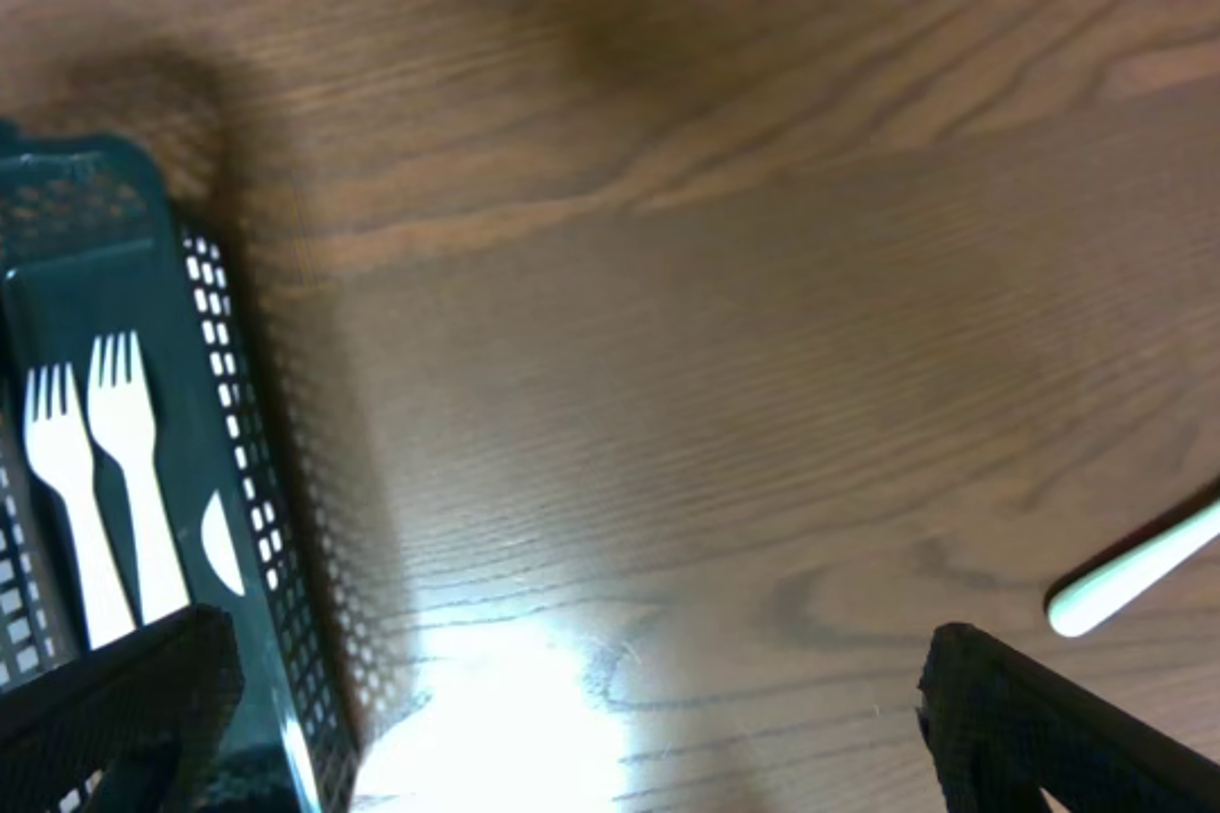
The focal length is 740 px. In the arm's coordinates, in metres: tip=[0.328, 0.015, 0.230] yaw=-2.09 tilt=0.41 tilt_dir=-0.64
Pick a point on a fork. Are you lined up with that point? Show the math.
Fork: at (55, 436)
Where the gripper would land: (549, 469)
Error right in the picture ≈ -0.212 m
Error up in the picture ≈ 0.015 m
Picture right, in the arm's axes = (cos(yaw), sin(yaw)) = (cos(-2.09), sin(-2.09)) = (-0.496, -0.868)
Picture up, in the arm's axes = (-sin(yaw), cos(yaw)) = (0.868, -0.496)
Move = error right * picture right + error up * picture up = -0.212 * (-0.496, -0.868) + 0.015 * (0.868, -0.496) = (0.118, 0.177) m
New position = tip + move = (0.328, 0.015) + (0.118, 0.177) = (0.446, 0.192) m
Length of the move = sqrt(0.118^2 + 0.177^2) = 0.213 m
Lined up (within 0.02 m)? 0.213 >= 0.02, so no
